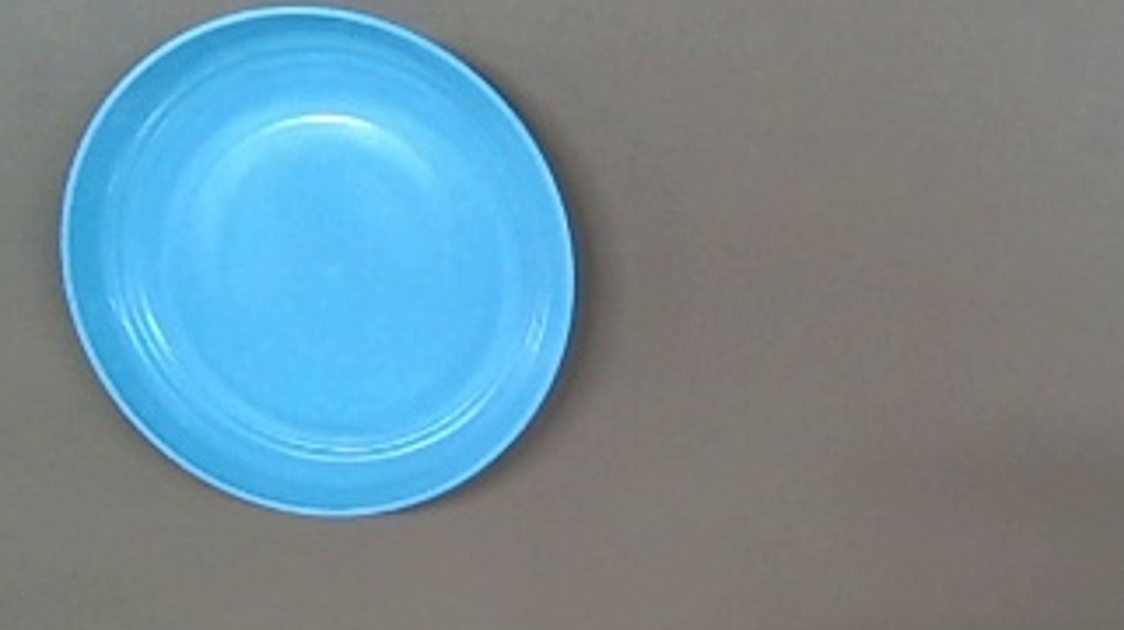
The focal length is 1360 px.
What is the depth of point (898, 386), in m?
0.572
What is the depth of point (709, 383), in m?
0.568
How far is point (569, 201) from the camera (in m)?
0.544
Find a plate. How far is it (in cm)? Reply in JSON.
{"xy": [313, 225], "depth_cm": 53.7}
